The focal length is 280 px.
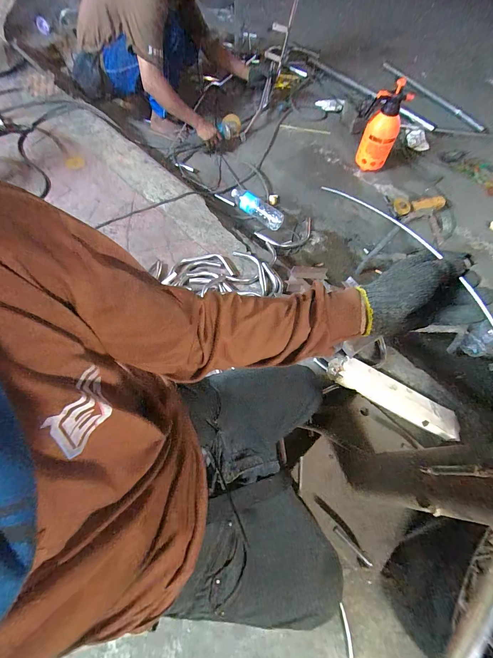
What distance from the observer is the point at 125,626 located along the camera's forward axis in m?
0.34

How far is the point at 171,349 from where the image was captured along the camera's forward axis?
1.018ft

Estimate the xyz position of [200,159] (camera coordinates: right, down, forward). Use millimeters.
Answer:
(-241, -877, 1478)

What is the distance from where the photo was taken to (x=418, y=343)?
1.02 metres

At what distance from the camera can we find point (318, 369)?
2.652ft

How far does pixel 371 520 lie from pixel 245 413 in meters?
0.38

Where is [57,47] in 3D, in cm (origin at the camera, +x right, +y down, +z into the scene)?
(-104.9, -156.4, 158.5)

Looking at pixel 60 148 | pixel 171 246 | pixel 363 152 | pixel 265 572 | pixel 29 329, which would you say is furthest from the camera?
pixel 363 152

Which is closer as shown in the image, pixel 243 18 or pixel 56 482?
pixel 56 482

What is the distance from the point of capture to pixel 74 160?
109.9cm

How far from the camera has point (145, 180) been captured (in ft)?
3.76

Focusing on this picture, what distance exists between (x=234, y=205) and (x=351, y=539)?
1.24 meters

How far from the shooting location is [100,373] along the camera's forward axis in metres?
0.24

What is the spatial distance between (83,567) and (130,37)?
161.2 centimetres

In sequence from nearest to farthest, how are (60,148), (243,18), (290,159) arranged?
(60,148) < (290,159) < (243,18)

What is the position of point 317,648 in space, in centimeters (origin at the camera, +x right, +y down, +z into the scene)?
(13.5, 60.9, 54.4)

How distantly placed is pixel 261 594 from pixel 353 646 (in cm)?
28.9

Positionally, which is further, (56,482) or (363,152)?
(363,152)

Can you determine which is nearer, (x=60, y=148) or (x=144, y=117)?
(x=60, y=148)

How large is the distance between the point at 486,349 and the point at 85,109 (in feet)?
6.31

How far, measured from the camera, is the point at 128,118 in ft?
4.99

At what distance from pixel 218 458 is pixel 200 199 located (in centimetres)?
99.1

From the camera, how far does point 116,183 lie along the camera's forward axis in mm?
1147
